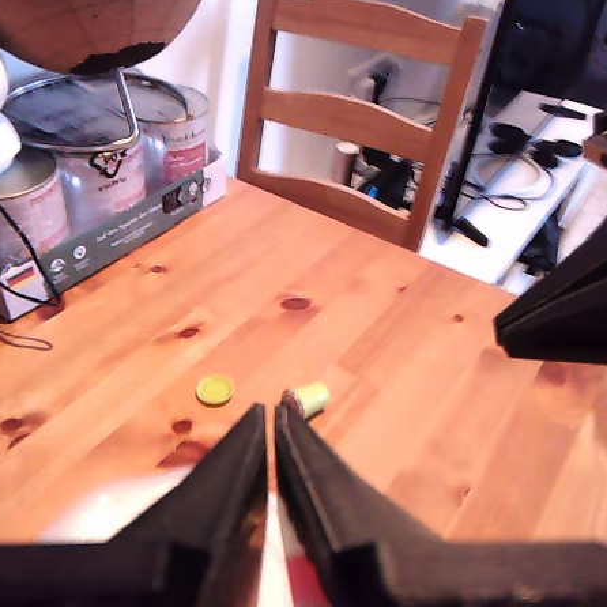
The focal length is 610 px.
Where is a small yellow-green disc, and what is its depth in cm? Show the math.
Position in the image: (217, 388)
Edge pixels: (196, 391), (233, 391)
Size in pixels = 233 − 196 = 37 px
Physical size ≈ 3.0 cm
Depth = focal length × physical size / size in pixels = 610 × 3.0 / 37 = 49.5 cm
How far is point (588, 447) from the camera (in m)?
0.48
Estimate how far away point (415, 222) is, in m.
0.95
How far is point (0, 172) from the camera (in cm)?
53.0
